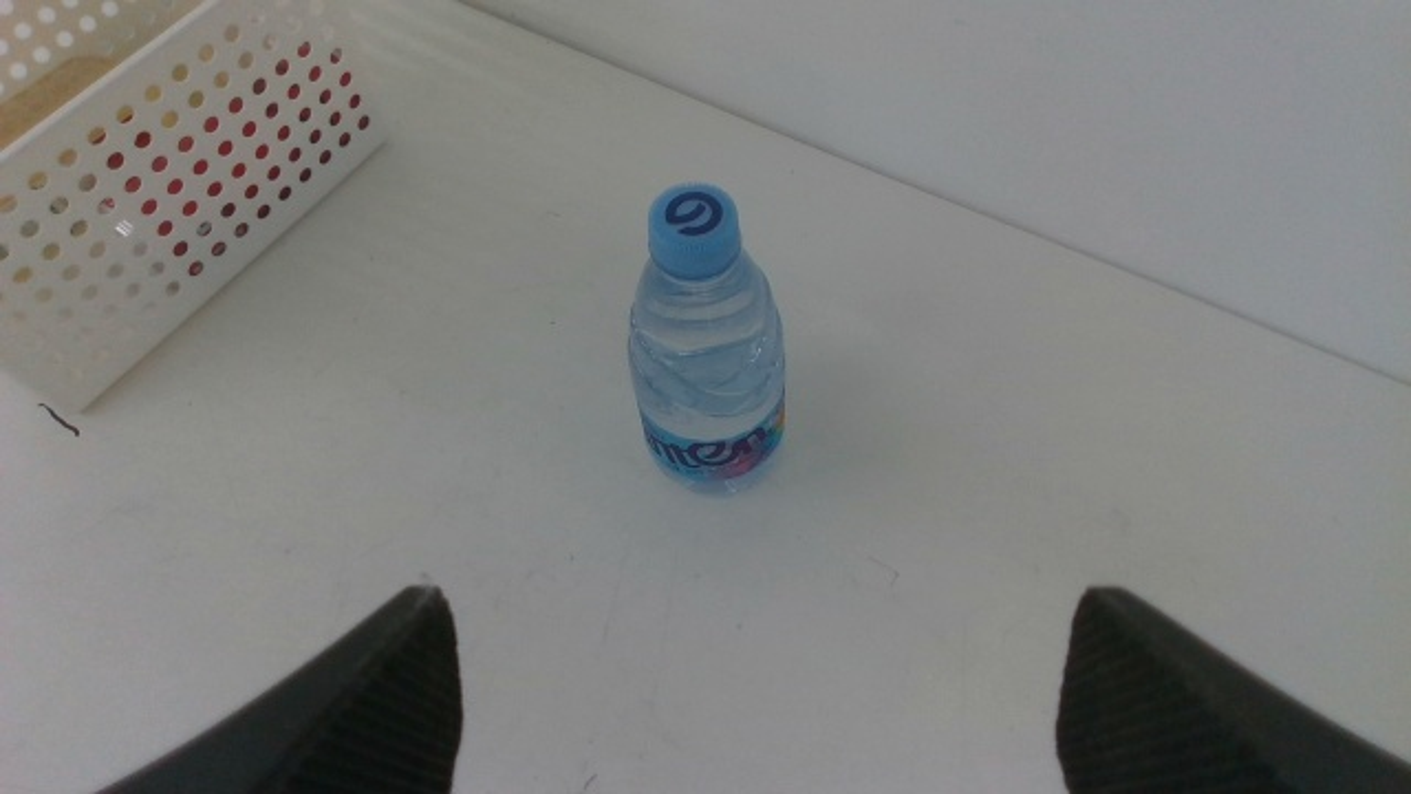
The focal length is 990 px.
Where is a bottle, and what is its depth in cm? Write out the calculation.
Pixel: (708, 329)
Edges: (629, 337), (781, 337)
Apparent span = 781 - 629 = 152 px
Actual span ≈ 5.9 cm
Distance = focal length * actual span / apparent span = 990 * 5.9 / 152 = 38.4 cm
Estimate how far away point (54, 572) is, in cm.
44.5
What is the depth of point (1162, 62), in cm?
41.3
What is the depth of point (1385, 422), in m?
0.461
